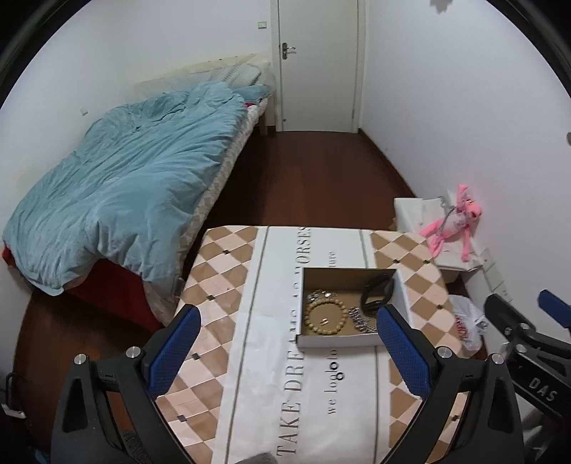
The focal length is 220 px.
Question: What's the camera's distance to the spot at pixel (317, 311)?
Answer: It's 0.384m away.

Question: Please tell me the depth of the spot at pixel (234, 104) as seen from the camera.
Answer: 1.095m or so.

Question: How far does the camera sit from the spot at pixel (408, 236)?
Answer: Its depth is about 0.510m.

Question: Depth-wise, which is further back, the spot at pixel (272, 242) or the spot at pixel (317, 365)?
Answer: The spot at pixel (272, 242) is deeper.

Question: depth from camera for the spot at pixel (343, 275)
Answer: Somewhere near 0.376m.

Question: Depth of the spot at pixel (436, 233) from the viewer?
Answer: Close to 0.825m.

